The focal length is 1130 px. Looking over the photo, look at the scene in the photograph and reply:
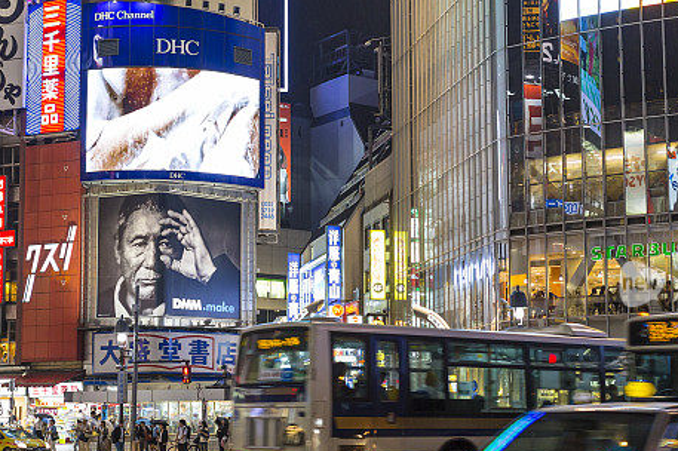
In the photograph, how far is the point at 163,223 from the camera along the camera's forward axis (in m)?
64.4

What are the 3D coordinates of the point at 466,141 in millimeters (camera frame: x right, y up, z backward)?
(6382, 4177, -56866)

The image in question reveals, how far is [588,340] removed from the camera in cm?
2186

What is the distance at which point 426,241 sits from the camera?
2510 inches

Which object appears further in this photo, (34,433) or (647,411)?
(34,433)

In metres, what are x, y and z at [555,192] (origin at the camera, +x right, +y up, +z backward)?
(9.58, 1.47, -50.14)

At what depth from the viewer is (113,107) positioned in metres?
64.6

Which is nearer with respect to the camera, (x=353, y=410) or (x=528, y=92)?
(x=353, y=410)

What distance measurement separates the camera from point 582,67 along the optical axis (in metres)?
49.8

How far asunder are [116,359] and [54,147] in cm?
1356

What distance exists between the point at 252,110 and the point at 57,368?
18.7 metres

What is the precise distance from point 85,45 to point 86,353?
1756cm

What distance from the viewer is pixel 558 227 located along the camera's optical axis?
1958 inches

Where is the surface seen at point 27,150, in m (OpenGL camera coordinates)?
(-18.18, 4.35, -66.76)

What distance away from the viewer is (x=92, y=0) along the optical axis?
234ft

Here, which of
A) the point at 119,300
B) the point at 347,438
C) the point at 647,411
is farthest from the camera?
the point at 119,300

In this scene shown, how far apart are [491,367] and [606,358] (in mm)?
3249

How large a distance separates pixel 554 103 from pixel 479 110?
520 cm

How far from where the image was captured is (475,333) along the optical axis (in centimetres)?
2002

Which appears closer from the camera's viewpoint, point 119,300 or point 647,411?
point 647,411

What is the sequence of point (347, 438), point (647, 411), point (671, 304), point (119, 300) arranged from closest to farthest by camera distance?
point (647, 411) → point (347, 438) → point (671, 304) → point (119, 300)

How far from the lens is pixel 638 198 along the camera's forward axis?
4770 centimetres

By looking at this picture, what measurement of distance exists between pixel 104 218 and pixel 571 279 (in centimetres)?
2808
